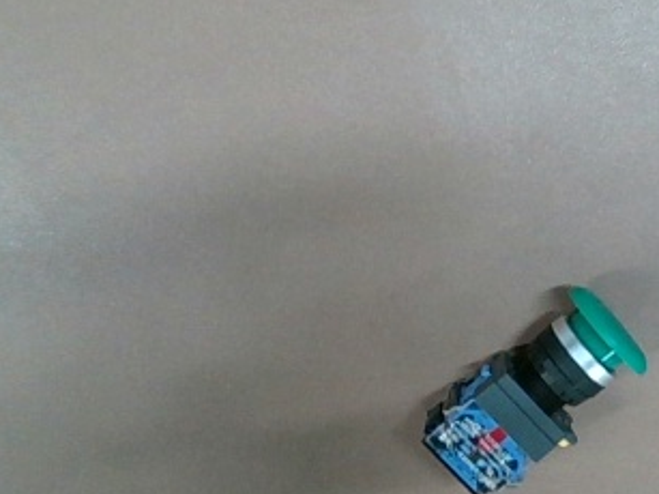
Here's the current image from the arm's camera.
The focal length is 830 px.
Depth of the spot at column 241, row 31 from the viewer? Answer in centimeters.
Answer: ~30.1 centimeters.
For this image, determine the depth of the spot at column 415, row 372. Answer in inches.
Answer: ~12.3 inches.
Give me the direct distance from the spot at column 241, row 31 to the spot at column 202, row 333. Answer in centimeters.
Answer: ~11.2 centimeters.
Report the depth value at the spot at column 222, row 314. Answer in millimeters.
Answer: ~320 millimeters.
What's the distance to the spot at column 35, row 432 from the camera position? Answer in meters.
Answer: ~0.341 meters.
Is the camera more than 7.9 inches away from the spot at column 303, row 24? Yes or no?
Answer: Yes.
